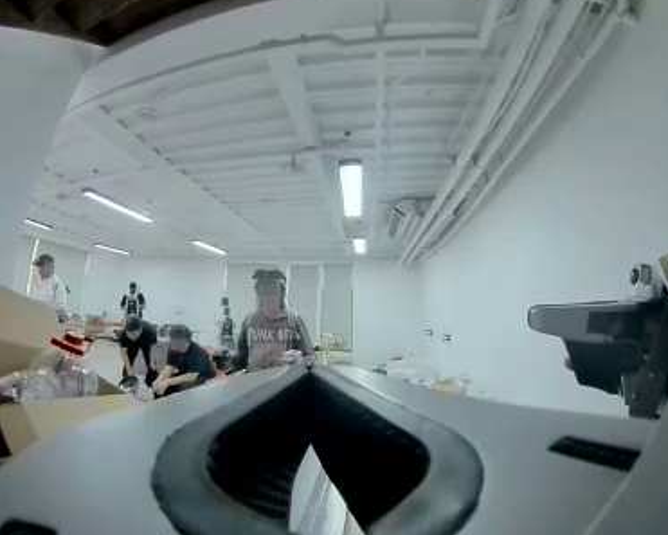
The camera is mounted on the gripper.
Tell me the distance from the viewpoint to the point at (182, 301).
A) 13.9 ft
B) 9.4 ft
C) 4.3 ft
D) 6.3 ft
A) 13.9 ft

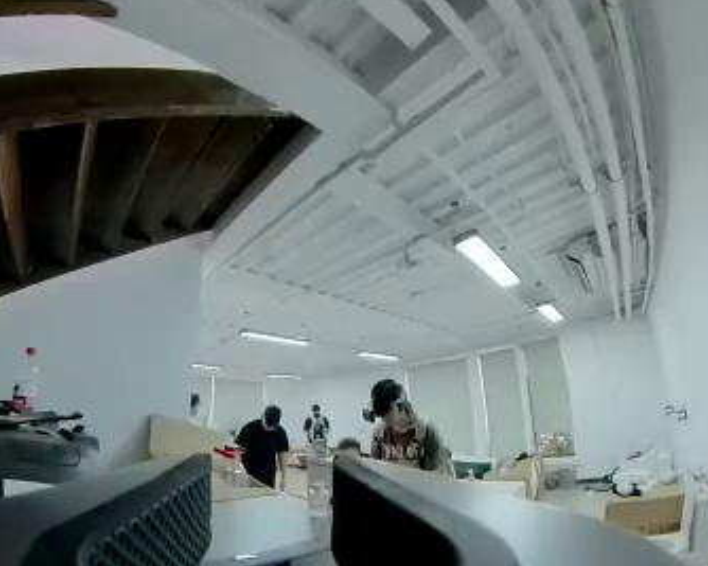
Tell me the distance from the viewpoint to the point at (361, 204).
A) 11.3 ft
B) 6.6 ft
C) 33.4 ft
D) 19.4 ft
B) 6.6 ft

